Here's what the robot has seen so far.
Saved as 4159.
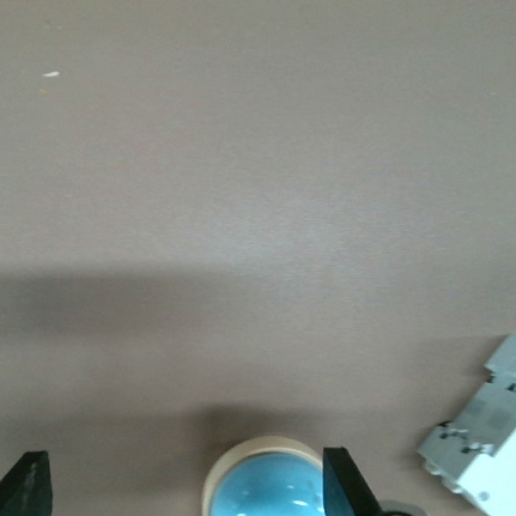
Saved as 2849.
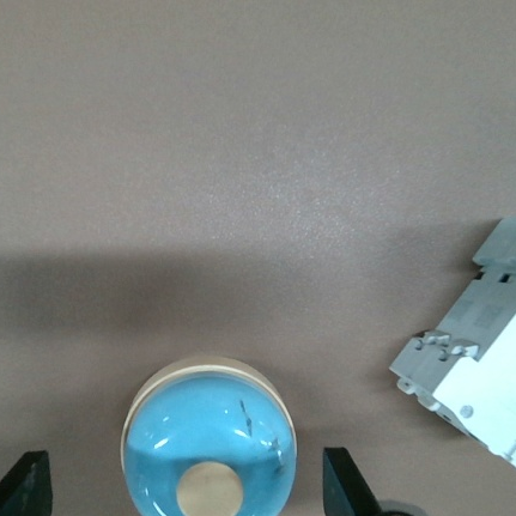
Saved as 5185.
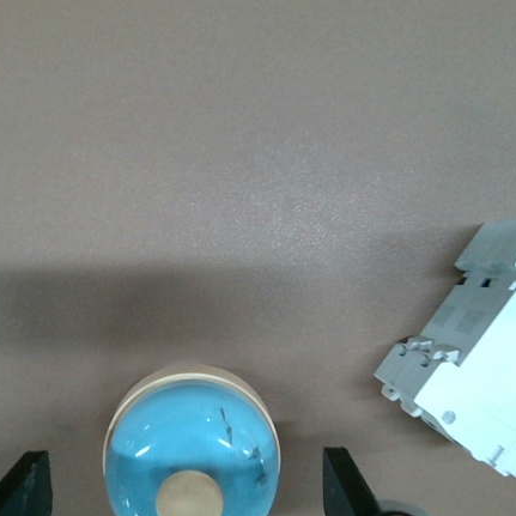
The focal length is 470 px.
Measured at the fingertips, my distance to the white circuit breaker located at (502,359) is 4 inches.
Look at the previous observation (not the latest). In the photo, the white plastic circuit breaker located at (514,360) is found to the right of the gripper.
